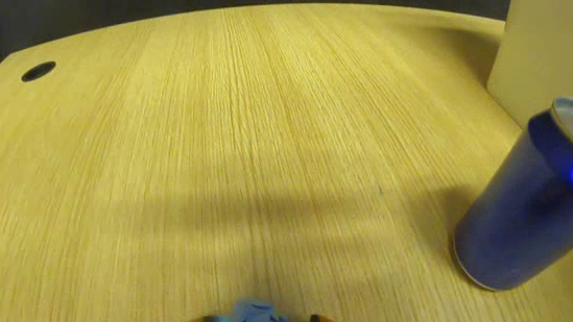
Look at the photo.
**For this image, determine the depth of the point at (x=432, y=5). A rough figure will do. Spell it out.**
Four hundred eighty millimetres.

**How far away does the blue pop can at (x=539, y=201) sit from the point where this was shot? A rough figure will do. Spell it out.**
One hundred twelve millimetres.

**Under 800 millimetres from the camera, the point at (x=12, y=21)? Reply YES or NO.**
YES.

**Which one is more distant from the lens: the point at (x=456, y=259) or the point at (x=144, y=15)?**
The point at (x=144, y=15).

